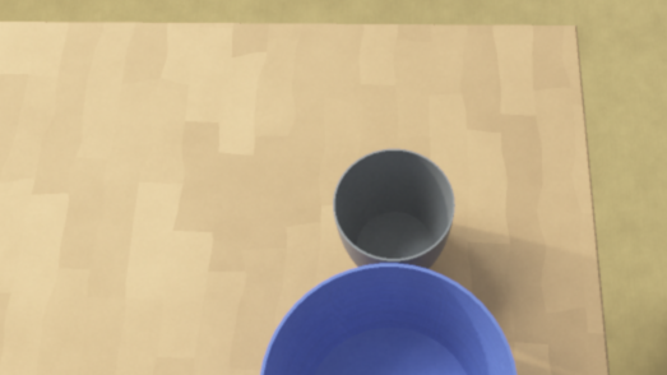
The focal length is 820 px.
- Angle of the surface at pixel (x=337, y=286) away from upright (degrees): 5
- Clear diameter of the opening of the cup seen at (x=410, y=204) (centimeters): 7
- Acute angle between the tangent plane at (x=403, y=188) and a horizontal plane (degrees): 81
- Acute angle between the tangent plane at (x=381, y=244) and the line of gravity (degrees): 90
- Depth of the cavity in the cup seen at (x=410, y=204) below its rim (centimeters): 7
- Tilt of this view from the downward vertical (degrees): 25
